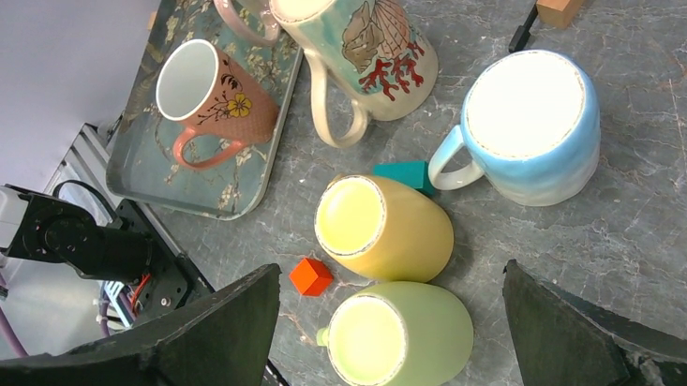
Query: Which would need the smaller protective sleeve, the small wooden block at [310, 275] or the yellow mug at [381, 227]?
A: the yellow mug
B: the small wooden block
Result: B
Query: To carry the small wooden block at [310, 275] over to the blue-grey mug at [528, 131], should the arm head toward the right side of the frame?
A: no
B: yes
Result: B
Query: Select true or false: the small wooden block at [310, 275] would be the shorter one if set beside the yellow mug at [381, 227].
A: true
B: false
Result: A
Query: If this photo were flipped top-to-bottom, would the blue-grey mug at [528, 131] appear to the right or left of the yellow mug at [381, 227]?
A: right
B: left
Result: A
Query: In a coordinate system for this image where y increases upward, would the blue-grey mug at [528, 131] get a higher y value than the small wooden block at [310, 275]?
A: yes
B: no
Result: A
